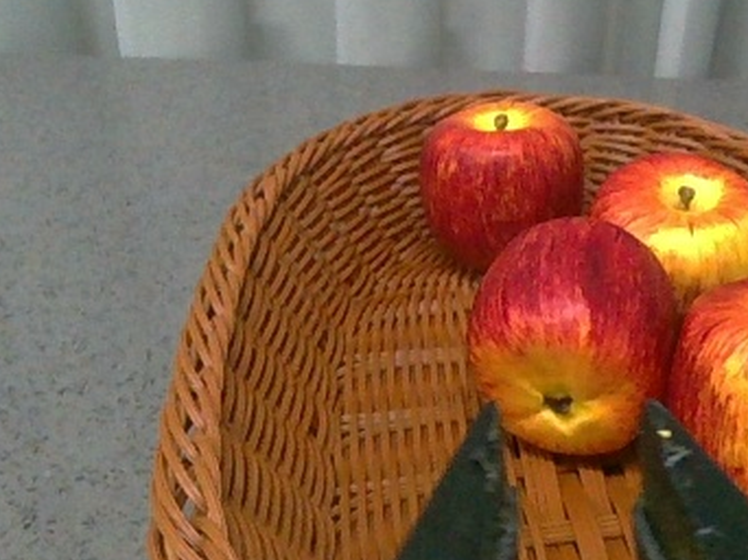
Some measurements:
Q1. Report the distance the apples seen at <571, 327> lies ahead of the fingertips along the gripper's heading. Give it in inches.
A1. 5.1in.

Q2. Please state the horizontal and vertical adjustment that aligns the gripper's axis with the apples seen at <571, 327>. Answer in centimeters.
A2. Right by 2.0cm; down by 8.3cm.

